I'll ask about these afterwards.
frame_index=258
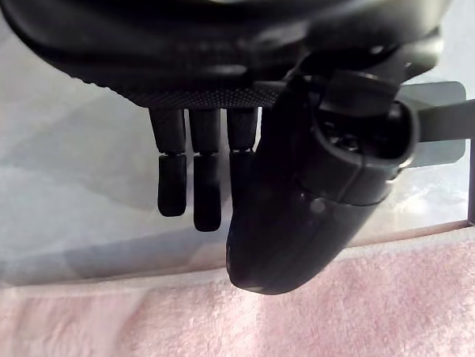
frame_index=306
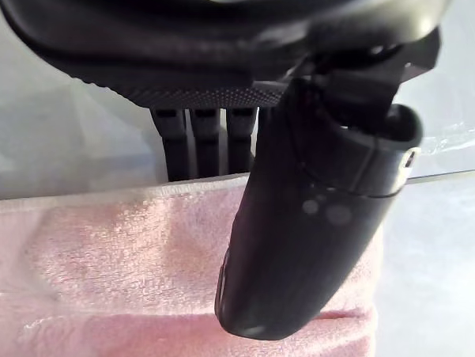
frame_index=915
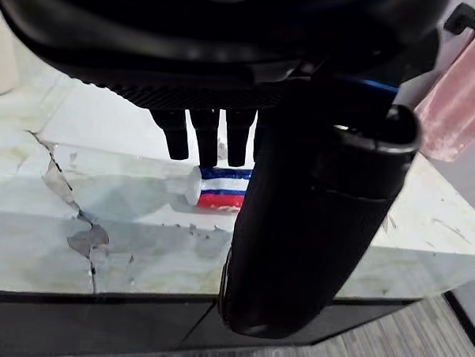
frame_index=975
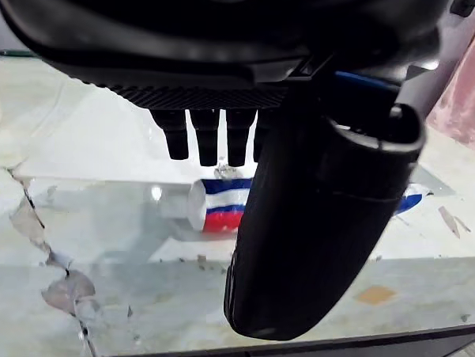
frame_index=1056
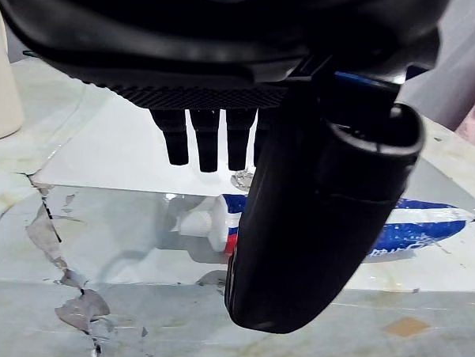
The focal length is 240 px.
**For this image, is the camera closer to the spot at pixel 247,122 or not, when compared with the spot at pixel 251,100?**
No.

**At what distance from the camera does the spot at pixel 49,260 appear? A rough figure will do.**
144 mm.

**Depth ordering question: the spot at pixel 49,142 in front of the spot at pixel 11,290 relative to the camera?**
No.

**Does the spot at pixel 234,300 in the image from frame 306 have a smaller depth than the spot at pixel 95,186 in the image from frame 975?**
Yes.

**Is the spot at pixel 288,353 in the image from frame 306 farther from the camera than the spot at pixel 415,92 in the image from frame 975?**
No.

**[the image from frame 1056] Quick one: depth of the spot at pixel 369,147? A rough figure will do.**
40 mm.

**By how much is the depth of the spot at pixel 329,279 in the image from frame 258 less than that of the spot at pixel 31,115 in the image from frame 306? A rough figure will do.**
36 mm.

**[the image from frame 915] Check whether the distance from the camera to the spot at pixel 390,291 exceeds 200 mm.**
Yes.

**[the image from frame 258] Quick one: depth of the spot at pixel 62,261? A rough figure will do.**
186 mm.

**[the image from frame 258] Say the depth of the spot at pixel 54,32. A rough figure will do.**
44 mm.

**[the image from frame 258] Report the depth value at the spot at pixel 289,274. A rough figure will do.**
65 mm.

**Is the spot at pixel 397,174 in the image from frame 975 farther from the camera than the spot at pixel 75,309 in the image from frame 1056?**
No.

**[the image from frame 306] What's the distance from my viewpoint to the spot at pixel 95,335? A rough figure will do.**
155 mm.

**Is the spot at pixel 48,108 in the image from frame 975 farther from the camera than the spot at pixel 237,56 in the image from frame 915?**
Yes.

